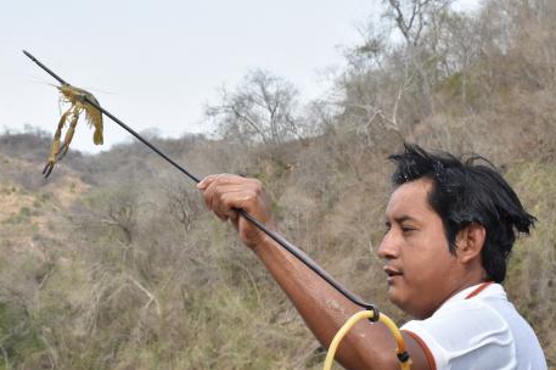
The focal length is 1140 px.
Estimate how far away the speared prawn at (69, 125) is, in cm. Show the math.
Opposite edges: (61, 83), (46, 177)
Physical span ≈ 26.4 cm
Span in pixels = √((61 - 46)² + (177 - 83)²) = 95 px
Distance from the camera = focal length × physical span / span in pixels = 1140 × 26.4 / 95 = 316.8 cm
